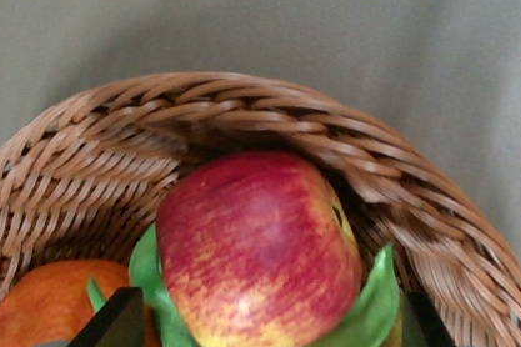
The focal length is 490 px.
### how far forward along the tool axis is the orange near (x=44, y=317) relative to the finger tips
About 1.6 cm.

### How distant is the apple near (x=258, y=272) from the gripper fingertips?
Roughly 3.0 cm.

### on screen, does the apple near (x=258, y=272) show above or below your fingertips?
Above.

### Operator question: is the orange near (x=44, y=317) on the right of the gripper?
no

